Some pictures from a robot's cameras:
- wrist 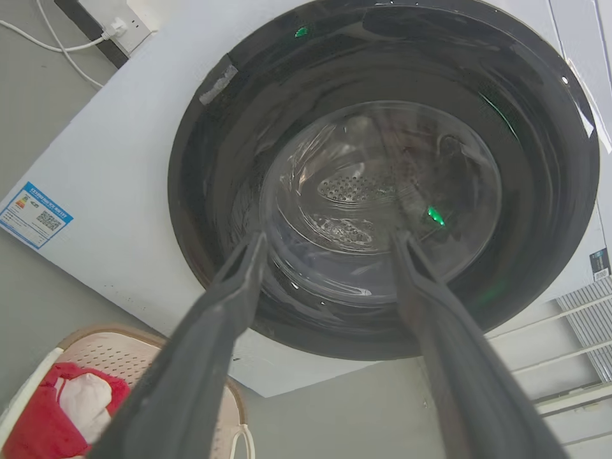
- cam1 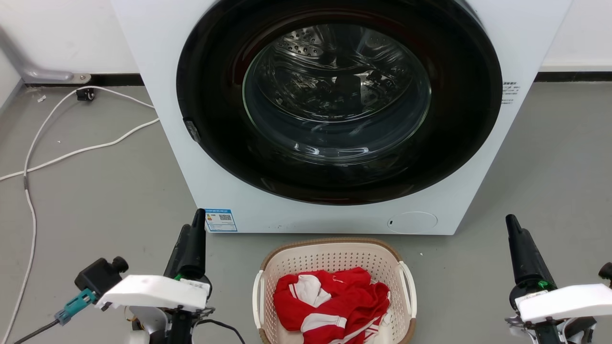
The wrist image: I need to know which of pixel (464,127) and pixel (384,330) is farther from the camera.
Pixel (384,330).
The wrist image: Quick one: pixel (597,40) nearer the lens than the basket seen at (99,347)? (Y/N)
Y.
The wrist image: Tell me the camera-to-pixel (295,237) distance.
~0.462 m.
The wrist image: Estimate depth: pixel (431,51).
~0.268 m.
